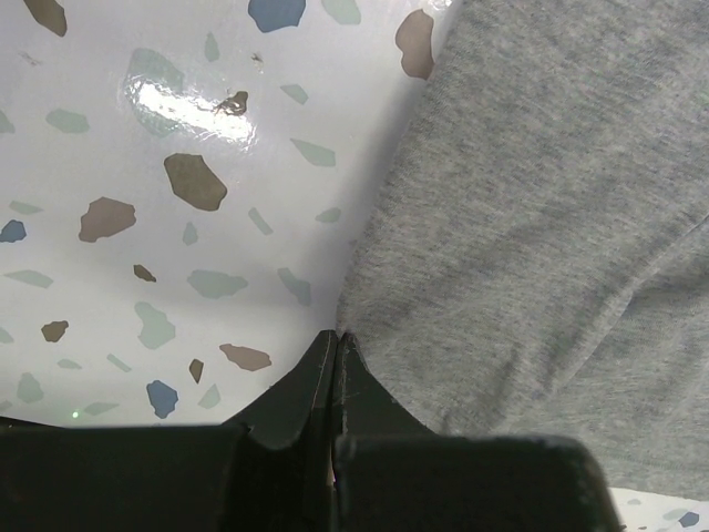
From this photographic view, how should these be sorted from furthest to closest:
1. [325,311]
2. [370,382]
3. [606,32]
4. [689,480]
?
[689,480], [325,311], [606,32], [370,382]

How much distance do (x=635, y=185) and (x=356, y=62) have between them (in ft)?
0.339

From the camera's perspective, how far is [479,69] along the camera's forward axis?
0.127 metres

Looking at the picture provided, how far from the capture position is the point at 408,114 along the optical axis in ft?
0.436

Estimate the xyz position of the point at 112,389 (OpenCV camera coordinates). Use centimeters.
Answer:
(-10.4, 5.0, 17.8)

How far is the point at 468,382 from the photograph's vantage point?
0.598 ft

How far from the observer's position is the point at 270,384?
0.596 ft

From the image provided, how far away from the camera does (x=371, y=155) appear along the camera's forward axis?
0.138 meters

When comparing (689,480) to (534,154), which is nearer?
(534,154)

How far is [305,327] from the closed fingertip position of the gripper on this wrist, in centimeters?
2.5

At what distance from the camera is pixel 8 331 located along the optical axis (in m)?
0.161

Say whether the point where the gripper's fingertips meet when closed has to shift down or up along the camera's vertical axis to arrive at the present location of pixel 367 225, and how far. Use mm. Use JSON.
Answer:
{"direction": "up", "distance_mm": 39}

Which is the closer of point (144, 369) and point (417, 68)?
point (417, 68)

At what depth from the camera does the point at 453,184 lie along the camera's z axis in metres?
0.142

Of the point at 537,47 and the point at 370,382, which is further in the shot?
the point at 537,47

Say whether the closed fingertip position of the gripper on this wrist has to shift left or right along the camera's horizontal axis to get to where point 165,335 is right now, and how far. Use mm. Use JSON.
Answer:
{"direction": "left", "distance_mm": 68}

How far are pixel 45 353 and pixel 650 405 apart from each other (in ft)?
0.865

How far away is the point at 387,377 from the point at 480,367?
0.039 metres

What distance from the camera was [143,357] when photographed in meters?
0.171

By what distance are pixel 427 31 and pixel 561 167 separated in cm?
6.2

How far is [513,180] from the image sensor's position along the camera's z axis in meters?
0.143

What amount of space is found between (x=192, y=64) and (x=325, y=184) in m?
0.051

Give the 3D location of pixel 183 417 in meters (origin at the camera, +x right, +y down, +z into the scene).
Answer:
(-0.078, 0.065, 0.188)

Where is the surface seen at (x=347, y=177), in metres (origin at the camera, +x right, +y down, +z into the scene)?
(-0.005, -0.030, 0.141)

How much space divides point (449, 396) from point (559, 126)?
0.376ft

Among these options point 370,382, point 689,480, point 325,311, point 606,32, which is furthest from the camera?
point 689,480

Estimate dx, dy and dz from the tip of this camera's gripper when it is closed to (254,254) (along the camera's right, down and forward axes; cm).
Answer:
(-3.0, -3.0, 0.4)
